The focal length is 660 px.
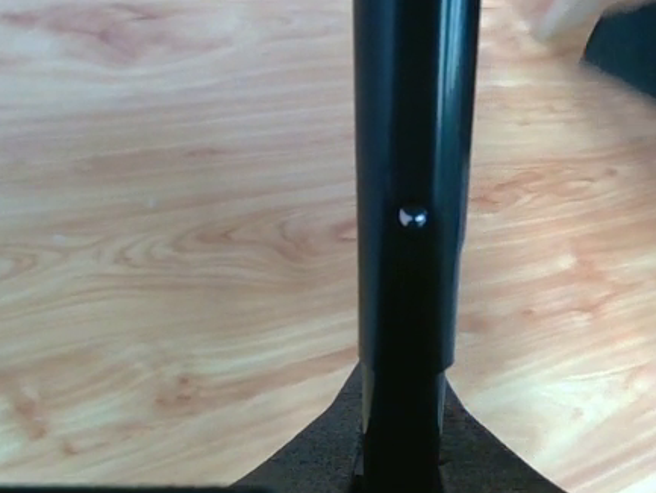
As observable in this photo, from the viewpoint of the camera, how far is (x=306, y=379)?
46.1 cm

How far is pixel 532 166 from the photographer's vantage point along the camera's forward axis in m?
0.582

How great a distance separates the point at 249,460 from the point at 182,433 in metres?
0.047

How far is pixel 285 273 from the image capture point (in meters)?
0.487

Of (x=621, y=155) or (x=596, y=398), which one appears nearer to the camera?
(x=596, y=398)

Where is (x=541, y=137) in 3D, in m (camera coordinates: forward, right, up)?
(0.598, 0.199, 0.102)

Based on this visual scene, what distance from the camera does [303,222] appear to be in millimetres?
506

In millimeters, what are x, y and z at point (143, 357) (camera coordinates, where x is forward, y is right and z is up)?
(441, -120, -73)

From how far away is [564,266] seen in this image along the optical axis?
551 millimetres

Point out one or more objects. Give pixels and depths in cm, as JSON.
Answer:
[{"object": "shaft", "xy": [417, 144], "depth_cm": 7.7}]

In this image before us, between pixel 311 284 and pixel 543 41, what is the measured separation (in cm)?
36.0

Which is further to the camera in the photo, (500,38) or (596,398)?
(500,38)

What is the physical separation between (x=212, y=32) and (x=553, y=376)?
390 mm

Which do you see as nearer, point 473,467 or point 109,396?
point 473,467

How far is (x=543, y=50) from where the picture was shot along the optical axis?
64.0 centimetres

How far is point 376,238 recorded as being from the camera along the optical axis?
8.2 cm

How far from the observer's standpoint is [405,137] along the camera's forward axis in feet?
0.250

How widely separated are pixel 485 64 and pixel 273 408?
0.375 meters
